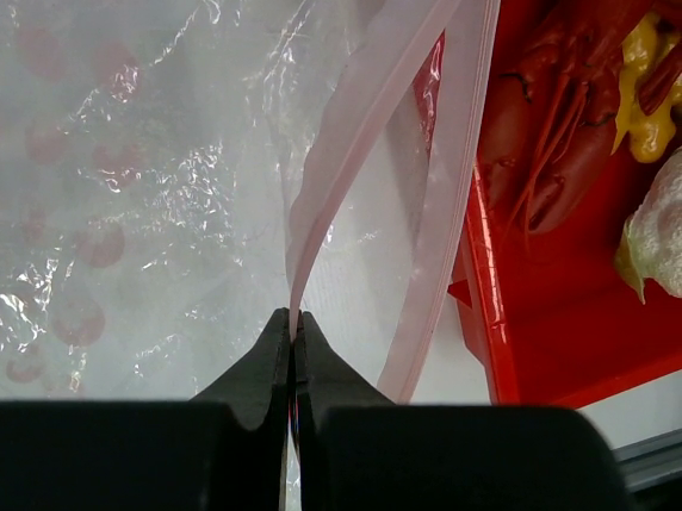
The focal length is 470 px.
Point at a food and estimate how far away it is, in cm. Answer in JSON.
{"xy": [547, 132], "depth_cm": 28.5}
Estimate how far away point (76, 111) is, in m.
0.262
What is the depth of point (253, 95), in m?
0.276
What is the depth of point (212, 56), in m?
0.267
